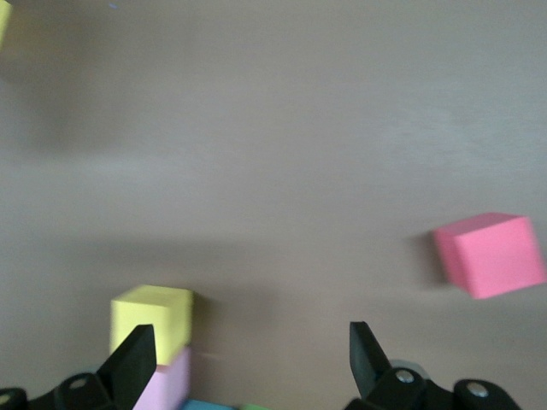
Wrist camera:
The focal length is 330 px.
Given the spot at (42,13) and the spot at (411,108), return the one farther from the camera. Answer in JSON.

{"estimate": "spot at (42,13)"}

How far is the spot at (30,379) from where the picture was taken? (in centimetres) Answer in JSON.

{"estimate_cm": 43.0}

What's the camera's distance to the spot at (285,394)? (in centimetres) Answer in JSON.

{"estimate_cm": 38.1}

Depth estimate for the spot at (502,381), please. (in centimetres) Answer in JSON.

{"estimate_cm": 34.6}

